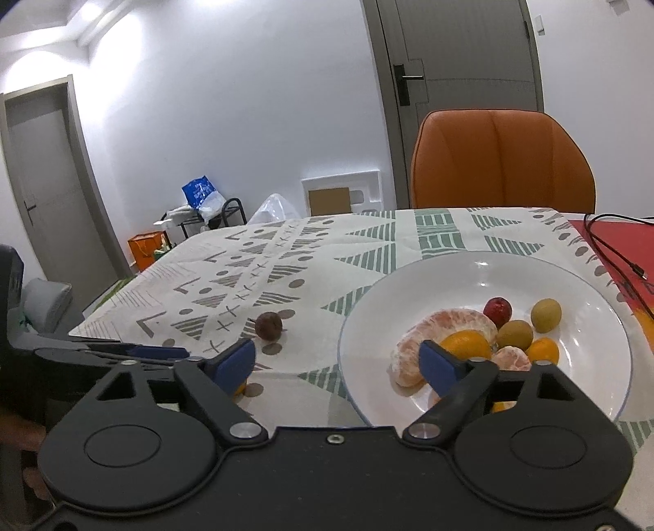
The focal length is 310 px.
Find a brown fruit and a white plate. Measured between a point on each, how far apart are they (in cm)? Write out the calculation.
Brown fruit: pixel (269, 327), depth ≈ 26.4 cm
White plate: pixel (591, 338), depth ≈ 15.9 cm
Difference in the image plane ≈ 24.4 cm
Depth difference = 26.4 - 15.9 = 10.5 cm
Straight-line distance = √(difference in the image plane² + depth difference²) = √(24.4² + 10.5²) = 26.6 cm
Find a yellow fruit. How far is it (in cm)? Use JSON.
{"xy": [543, 349], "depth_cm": 16.4}
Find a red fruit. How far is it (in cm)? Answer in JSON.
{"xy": [498, 310], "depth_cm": 21.3}
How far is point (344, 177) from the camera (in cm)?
168.0
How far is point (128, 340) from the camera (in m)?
0.299
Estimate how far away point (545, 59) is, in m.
0.979
